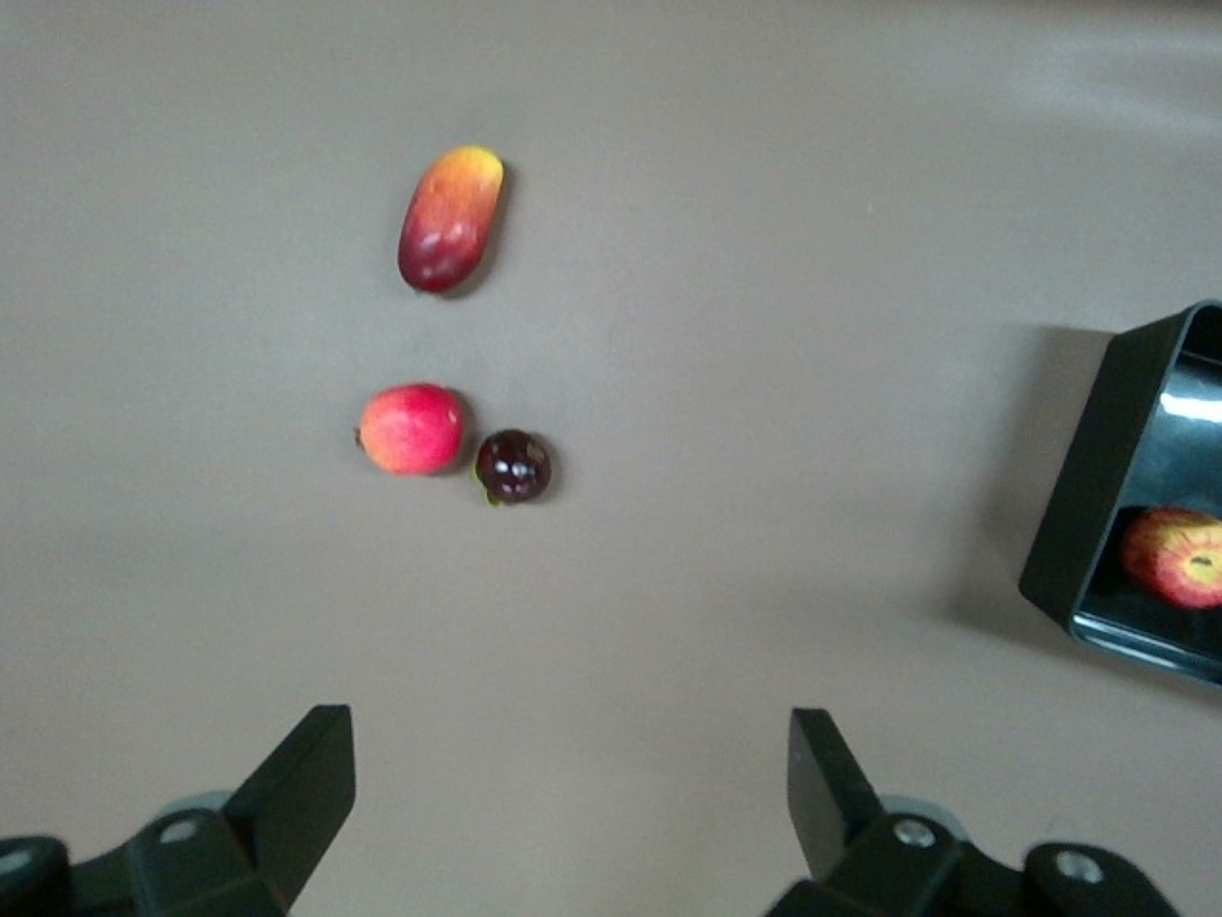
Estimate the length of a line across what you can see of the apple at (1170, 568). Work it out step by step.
Physical size ≈ 6.8 cm
Edge pixels: (1170, 509), (1170, 602)
Apparent size = 602 - 509 = 93 px
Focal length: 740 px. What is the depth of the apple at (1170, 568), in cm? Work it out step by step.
Depth = focal length * physical size / apparent size = 740 * 6.8 / 93 = 54.1 cm
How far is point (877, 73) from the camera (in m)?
0.58
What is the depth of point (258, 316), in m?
0.64
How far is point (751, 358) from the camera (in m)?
0.60
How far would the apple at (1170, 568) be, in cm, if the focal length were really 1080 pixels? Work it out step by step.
Depth = focal length * physical size / apparent size = 1080 * 6.8 / 93 = 79.0 cm
